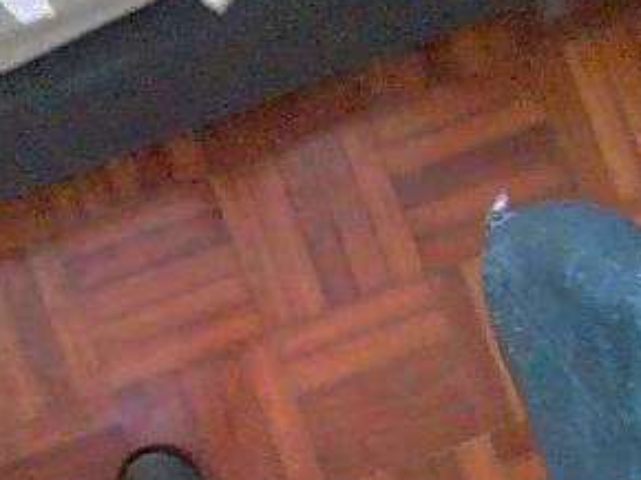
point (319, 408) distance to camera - 0.662 meters
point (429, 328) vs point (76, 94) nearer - point (76, 94)
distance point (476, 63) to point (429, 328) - 0.199 meters
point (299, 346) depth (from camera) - 0.663 meters
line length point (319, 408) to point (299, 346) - 0.049 meters
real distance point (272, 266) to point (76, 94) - 0.262 meters
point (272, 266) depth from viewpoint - 0.663 meters
